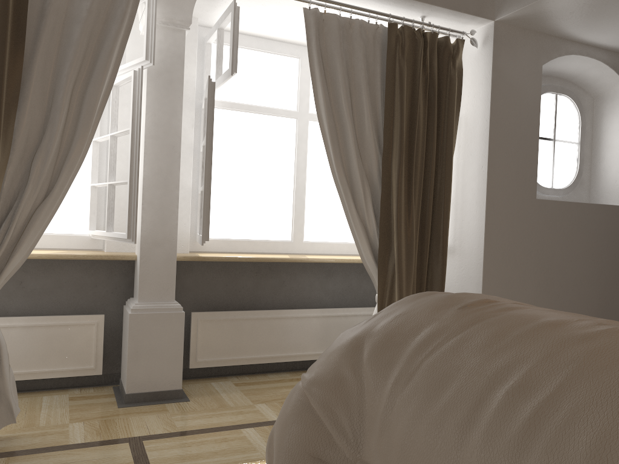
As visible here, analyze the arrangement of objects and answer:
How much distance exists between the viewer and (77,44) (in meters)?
2.44

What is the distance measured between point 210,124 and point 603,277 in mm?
2842

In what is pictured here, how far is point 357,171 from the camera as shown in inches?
121

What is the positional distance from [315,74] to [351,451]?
2.49 metres

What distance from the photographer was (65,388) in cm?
312

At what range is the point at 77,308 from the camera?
3.16m

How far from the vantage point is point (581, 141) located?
3.90 metres

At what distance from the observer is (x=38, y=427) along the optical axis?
2.54 meters

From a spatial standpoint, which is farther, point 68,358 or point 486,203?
point 486,203

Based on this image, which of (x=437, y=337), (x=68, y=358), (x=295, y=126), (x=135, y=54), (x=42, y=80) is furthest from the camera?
(x=295, y=126)

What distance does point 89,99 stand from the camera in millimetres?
2488

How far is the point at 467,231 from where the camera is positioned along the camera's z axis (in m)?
3.40

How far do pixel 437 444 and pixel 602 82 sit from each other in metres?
3.95

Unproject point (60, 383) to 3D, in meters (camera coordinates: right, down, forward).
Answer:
(-1.45, 0.88, 3.13)

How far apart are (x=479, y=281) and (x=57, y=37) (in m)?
2.64

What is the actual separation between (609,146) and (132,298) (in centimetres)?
342

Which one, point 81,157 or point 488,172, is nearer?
point 81,157

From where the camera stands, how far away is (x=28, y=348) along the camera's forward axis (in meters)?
2.96

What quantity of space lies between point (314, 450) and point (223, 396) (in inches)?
95.9

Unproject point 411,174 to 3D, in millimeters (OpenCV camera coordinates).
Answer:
(597, -333, 3121)

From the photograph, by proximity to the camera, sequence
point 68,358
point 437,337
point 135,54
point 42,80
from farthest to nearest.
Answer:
point 135,54 > point 68,358 > point 42,80 > point 437,337

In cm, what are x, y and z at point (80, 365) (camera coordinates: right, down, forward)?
(-132, 76, 308)

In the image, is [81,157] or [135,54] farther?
[135,54]
